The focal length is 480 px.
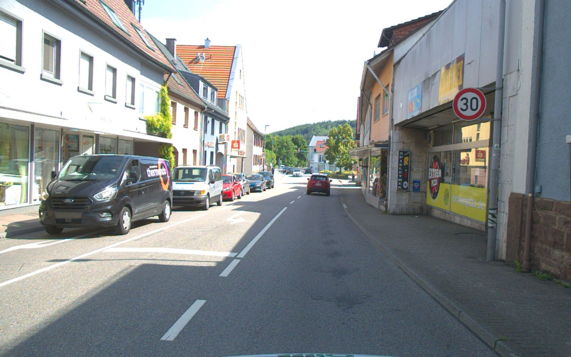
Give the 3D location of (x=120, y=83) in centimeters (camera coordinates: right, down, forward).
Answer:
(-758, -393, 2144)

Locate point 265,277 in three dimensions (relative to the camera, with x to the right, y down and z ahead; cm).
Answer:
(-38, 150, 743)

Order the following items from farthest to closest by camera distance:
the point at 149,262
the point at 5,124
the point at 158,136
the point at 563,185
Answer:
the point at 158,136 > the point at 5,124 > the point at 149,262 > the point at 563,185

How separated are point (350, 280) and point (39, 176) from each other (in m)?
12.2

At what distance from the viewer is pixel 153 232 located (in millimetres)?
12530

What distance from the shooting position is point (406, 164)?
812 inches

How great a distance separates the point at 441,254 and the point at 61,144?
45.9 feet

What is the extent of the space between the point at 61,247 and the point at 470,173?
12440 mm

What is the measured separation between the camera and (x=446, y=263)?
340 inches

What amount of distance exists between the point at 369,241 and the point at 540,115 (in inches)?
222

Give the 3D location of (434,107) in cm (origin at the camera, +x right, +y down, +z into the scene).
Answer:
(454, -203, 1506)

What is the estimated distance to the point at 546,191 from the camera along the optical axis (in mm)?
7788

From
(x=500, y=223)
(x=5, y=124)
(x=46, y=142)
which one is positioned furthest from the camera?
(x=46, y=142)

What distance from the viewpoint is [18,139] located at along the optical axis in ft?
52.1

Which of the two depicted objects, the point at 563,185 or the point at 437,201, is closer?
the point at 563,185

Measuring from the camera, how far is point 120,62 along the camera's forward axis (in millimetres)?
20940

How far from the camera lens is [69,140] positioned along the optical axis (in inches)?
775

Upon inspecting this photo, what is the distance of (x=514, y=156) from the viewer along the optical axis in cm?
891

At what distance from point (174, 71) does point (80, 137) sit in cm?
846

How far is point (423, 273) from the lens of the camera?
25.5 feet

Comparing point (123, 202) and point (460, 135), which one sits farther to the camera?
point (460, 135)

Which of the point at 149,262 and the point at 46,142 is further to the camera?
the point at 46,142

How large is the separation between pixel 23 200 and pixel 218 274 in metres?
10.6
